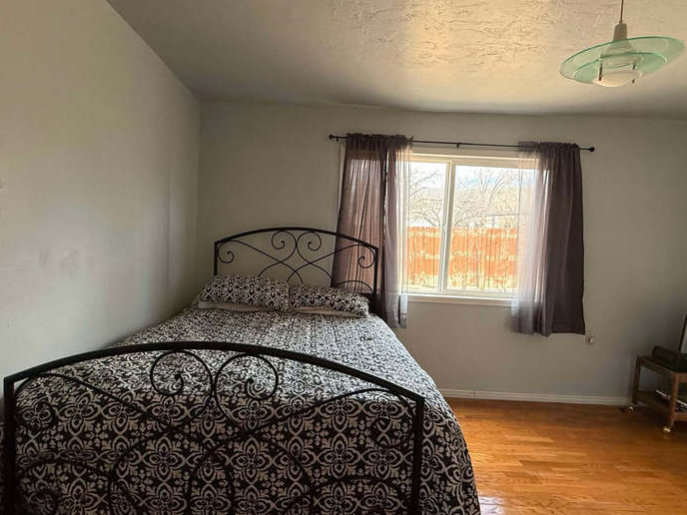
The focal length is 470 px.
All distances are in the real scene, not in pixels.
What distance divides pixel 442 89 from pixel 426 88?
0.11m

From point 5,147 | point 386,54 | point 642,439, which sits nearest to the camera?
point 5,147

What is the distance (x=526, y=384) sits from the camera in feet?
12.8

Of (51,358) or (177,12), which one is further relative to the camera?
(177,12)

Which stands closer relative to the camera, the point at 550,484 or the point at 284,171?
the point at 550,484

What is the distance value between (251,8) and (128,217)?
3.94 ft

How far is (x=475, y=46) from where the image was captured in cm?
243

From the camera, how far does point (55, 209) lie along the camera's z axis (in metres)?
1.71

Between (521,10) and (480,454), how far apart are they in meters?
2.42

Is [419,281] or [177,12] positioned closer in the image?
[177,12]

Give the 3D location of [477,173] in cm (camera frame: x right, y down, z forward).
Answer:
(108, -69, 384)

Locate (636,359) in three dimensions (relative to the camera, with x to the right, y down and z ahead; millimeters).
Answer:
(2344, 820, 3852)

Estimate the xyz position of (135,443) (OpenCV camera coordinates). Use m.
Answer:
(-0.65, 0.58, 1.43)

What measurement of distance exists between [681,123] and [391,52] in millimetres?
2751

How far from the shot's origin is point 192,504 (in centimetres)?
146

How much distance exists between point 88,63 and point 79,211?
2.05 ft

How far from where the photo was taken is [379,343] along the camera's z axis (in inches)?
94.5

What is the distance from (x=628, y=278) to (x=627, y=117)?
50.9 inches

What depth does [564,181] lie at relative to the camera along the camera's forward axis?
3.71m

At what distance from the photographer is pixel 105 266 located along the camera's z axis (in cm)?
217

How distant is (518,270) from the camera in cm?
379

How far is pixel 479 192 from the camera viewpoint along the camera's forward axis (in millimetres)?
3839

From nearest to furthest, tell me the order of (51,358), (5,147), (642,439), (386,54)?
(5,147) < (51,358) < (386,54) < (642,439)
